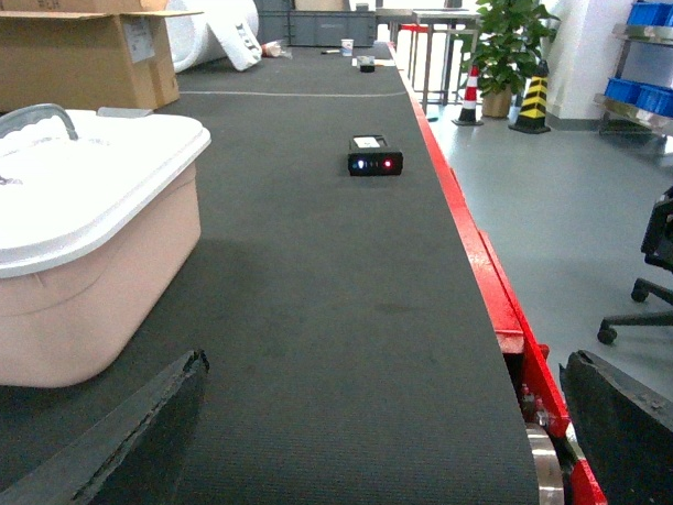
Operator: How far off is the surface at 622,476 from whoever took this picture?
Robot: 8.0 cm.
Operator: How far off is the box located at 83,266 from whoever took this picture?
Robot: 32.2 cm.
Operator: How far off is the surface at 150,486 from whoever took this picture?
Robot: 8.0 cm.
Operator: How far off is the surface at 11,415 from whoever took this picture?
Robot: 34.9 cm.
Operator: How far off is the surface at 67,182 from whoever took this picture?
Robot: 35.7 cm.
